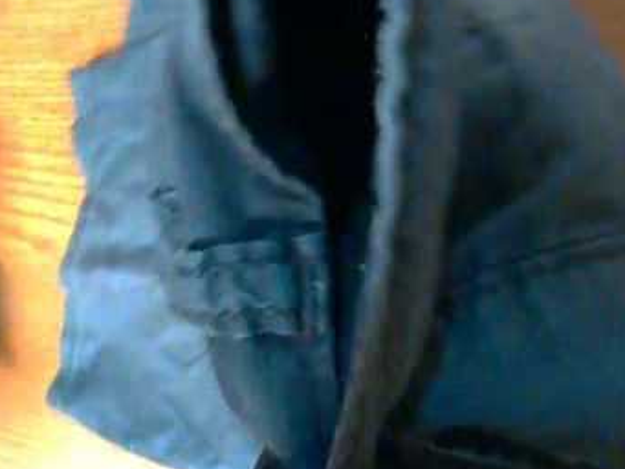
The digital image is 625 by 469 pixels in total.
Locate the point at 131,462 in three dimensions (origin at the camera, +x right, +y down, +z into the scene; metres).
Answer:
(-0.127, 0.160, 0.417)

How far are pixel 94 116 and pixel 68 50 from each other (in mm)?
57

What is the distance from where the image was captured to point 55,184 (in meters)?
0.432

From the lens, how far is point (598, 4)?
30.1cm

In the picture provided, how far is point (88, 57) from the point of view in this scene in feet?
1.368

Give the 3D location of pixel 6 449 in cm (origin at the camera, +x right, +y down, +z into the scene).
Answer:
(-23.4, 16.5, 45.9)

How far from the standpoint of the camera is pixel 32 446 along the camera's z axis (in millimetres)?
449

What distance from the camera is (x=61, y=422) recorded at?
1.436 ft

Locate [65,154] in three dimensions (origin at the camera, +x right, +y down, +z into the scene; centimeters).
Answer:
(-17.5, -5.7, 42.7)

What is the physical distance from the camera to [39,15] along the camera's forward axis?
431 millimetres

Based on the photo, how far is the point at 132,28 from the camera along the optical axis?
40.0 centimetres

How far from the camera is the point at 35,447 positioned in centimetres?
44.8

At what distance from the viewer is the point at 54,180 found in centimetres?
43.2
